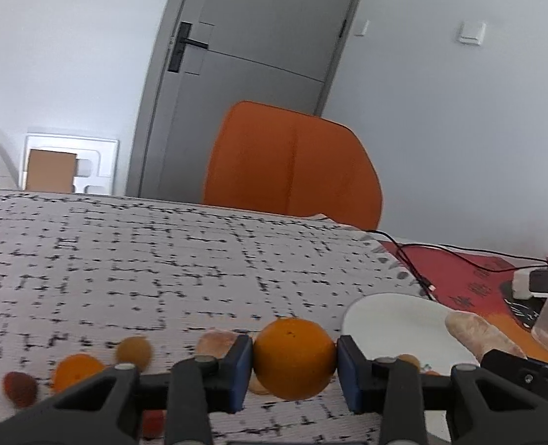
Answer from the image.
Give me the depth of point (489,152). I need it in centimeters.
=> About 91.3 cm.
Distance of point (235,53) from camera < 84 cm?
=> No.
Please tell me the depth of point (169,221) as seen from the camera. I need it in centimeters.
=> About 47.0 cm.
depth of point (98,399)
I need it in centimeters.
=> About 7.9 cm.
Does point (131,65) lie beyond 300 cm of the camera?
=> No.
